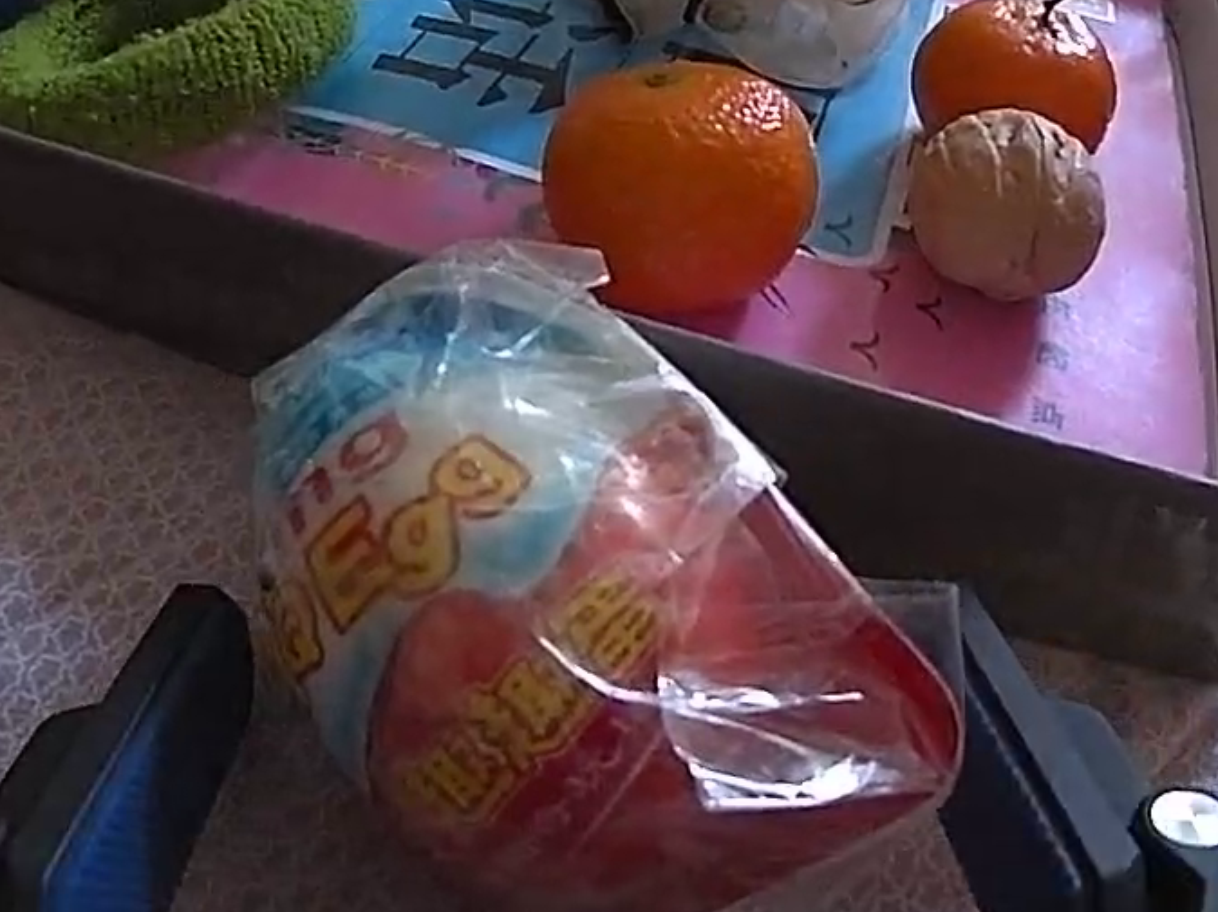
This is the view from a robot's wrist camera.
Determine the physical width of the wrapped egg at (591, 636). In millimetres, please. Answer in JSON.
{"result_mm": 45}
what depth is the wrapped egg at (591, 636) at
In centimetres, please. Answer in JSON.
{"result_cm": 8.4}
